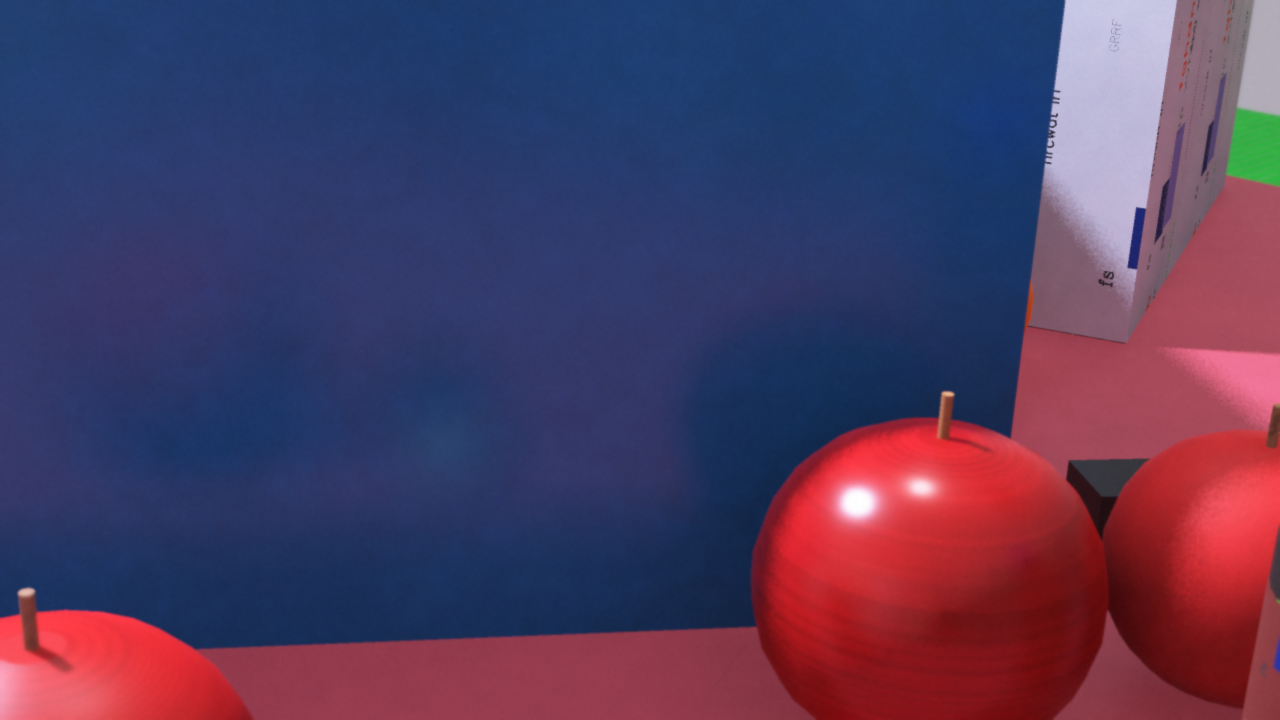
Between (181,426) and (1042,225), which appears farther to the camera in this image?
(1042,225)

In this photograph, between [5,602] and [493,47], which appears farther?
[5,602]

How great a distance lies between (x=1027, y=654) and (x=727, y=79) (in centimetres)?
14.2

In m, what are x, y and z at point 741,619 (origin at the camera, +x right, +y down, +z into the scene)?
(0.026, 0.066, 0.440)

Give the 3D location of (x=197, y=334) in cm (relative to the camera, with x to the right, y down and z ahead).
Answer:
(-10.0, -0.6, 39.2)

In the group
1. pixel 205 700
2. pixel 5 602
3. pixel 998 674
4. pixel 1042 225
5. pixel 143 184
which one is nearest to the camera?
pixel 205 700

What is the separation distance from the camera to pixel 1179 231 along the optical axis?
0.75m

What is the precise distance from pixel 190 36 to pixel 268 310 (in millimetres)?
63

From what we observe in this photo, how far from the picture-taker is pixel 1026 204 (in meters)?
0.41

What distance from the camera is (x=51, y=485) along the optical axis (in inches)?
15.72

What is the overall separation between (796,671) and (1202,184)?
504 millimetres

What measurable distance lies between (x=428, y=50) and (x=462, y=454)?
97 mm

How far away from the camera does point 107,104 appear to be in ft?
1.22

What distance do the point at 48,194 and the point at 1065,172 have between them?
1.297ft

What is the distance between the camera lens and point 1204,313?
2.280ft

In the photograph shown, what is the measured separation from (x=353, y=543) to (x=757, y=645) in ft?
0.34

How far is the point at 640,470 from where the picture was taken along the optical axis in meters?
0.42

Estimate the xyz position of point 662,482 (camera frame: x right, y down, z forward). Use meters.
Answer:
(0.005, 0.030, 0.423)

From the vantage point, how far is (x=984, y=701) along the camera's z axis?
35.4cm

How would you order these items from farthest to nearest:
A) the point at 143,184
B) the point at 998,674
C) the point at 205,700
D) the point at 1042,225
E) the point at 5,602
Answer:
the point at 1042,225 > the point at 5,602 > the point at 143,184 > the point at 998,674 > the point at 205,700

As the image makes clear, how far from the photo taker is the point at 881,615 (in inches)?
13.84

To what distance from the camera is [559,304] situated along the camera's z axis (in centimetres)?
40.2

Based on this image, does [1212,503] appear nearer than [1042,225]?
Yes
